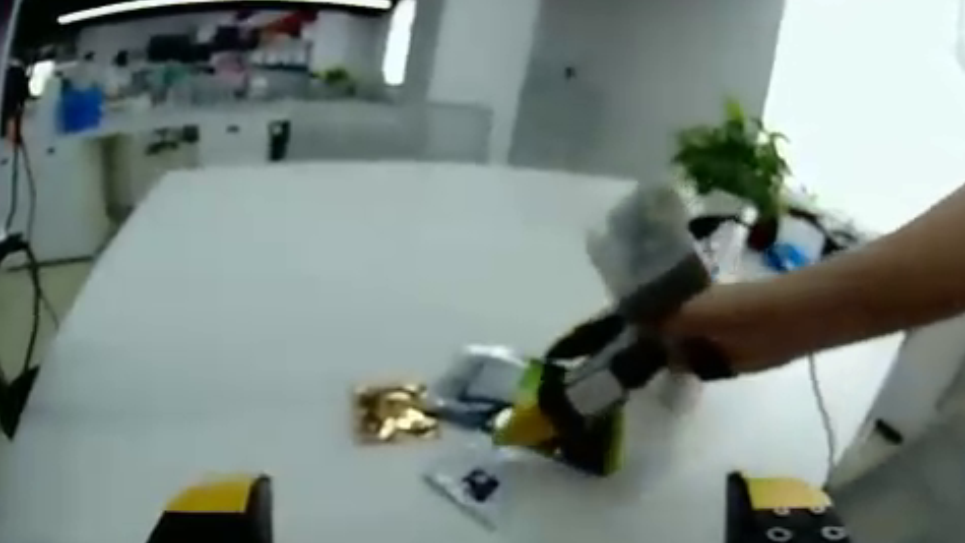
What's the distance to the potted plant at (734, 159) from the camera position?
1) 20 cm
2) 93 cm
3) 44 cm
2

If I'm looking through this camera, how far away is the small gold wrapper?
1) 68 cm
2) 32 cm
2

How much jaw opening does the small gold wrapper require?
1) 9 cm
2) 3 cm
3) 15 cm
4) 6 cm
4

